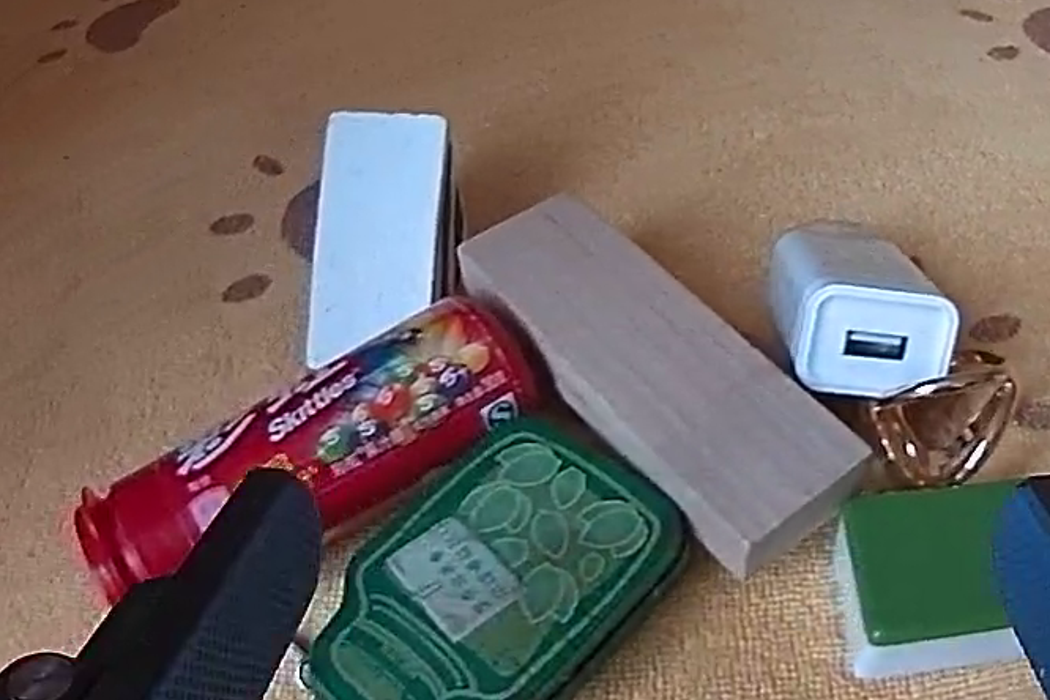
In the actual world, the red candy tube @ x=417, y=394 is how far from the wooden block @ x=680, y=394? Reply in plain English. About 0.047 m apart.
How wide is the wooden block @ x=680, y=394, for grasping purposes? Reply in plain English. About 0.031 m across.
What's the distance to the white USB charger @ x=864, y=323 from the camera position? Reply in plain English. 0.175 m from the camera.
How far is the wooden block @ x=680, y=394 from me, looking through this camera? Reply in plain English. Approximately 0.170 m.
